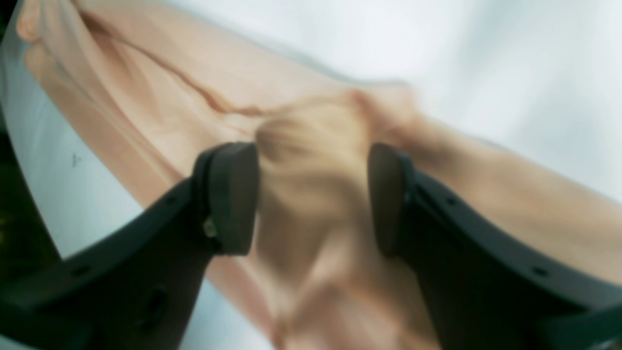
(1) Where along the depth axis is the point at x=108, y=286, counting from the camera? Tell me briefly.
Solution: 2.1 inches, roughly.
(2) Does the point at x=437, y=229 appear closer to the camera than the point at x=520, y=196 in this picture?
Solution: yes
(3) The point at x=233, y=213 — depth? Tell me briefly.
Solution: 3.3 inches from the camera.
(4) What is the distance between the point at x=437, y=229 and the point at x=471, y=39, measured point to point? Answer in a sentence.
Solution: The distance is about 3.6 inches.
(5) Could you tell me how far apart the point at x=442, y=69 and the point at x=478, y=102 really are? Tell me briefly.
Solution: Just about 0.9 inches.
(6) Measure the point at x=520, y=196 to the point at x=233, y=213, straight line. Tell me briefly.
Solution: ~4.3 inches
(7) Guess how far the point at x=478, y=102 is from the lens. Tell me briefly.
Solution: Maybe 4.5 inches.
